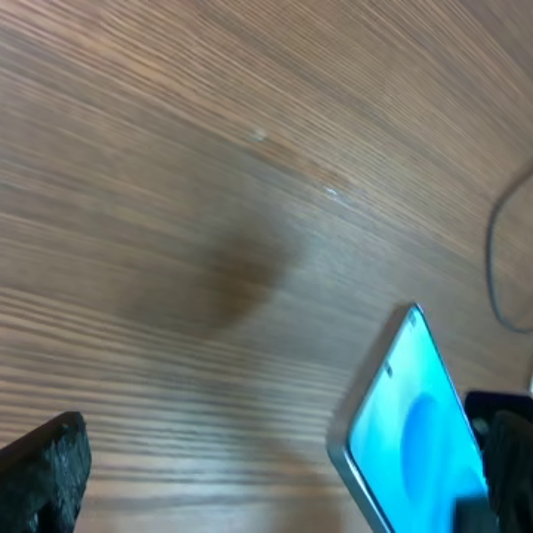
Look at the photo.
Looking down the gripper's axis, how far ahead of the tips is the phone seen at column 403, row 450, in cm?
4.8 centimetres
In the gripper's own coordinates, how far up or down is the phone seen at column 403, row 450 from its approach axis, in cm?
5.6 centimetres down
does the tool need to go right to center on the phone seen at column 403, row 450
yes
